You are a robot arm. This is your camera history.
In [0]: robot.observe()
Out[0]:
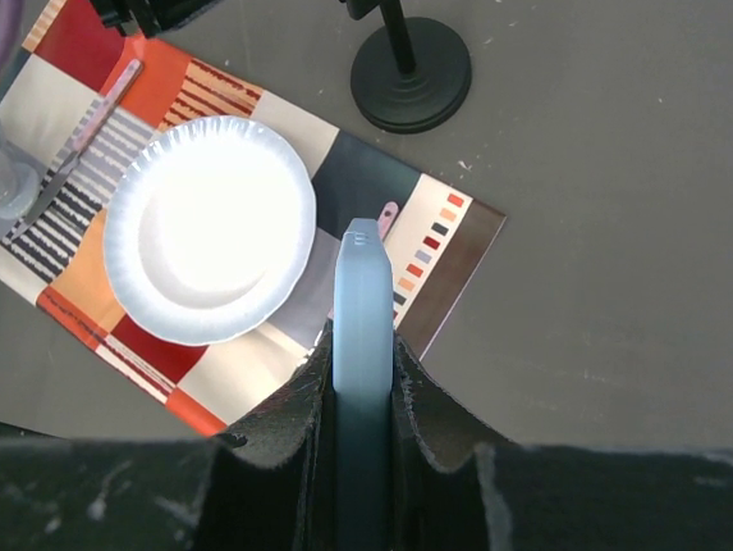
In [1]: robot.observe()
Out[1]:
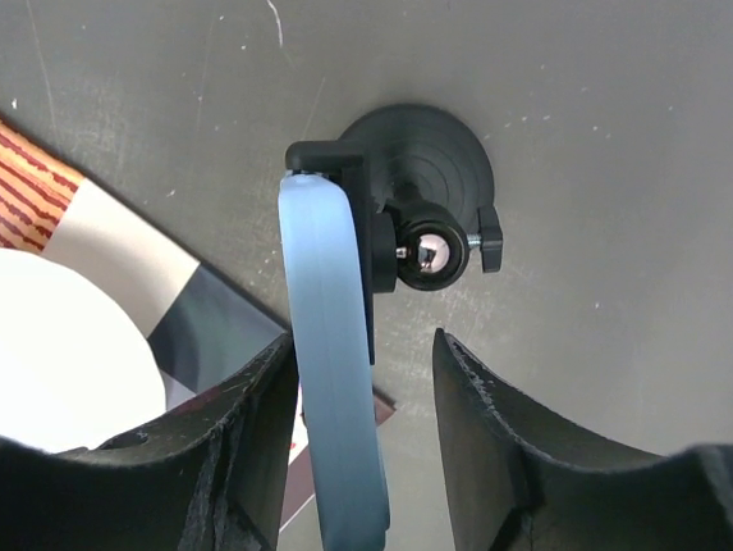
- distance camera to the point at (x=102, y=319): 13.1 inches
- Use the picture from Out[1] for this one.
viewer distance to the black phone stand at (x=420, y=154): 12.3 inches
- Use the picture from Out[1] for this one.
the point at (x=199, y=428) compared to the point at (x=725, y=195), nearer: the point at (x=199, y=428)
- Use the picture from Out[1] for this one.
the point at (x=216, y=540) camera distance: 2.7 inches
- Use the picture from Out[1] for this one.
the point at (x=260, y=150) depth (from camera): 13.0 inches
